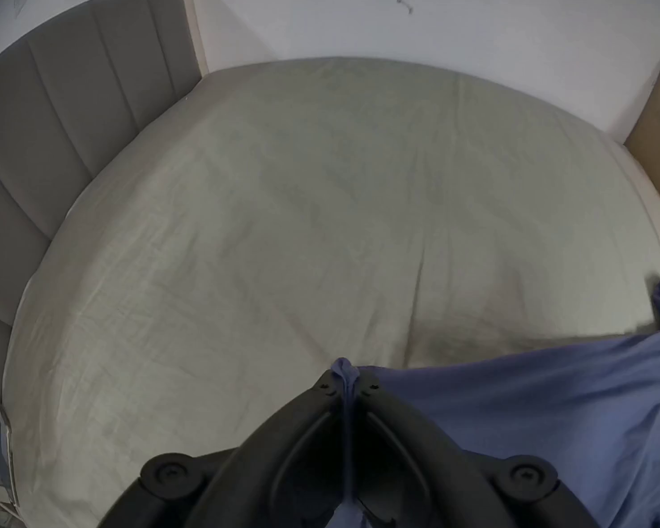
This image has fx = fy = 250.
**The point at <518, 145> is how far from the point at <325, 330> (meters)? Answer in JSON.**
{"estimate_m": 0.397}

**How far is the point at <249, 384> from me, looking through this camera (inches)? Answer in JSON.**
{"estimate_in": 6.1}

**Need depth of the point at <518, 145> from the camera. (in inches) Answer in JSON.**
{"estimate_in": 11.7}

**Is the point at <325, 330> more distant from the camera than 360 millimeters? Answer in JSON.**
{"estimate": false}

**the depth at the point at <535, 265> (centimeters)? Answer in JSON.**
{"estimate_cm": 18.7}

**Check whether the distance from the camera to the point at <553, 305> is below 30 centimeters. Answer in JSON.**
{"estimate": true}

